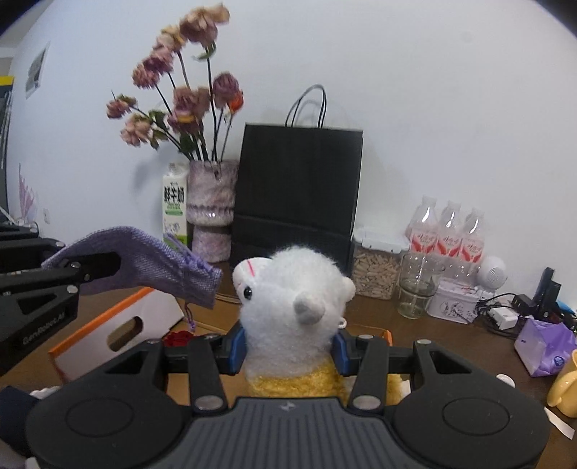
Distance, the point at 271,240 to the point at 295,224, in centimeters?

7

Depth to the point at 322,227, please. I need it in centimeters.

53

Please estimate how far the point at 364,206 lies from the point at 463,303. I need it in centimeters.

31

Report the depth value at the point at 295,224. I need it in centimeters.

54

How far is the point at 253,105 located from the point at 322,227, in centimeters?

37

